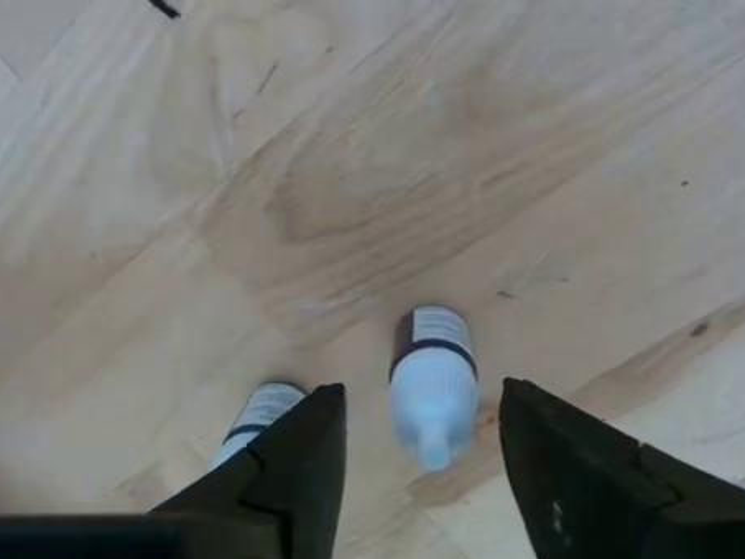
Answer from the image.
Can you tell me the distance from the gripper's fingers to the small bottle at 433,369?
1.0 centimetres

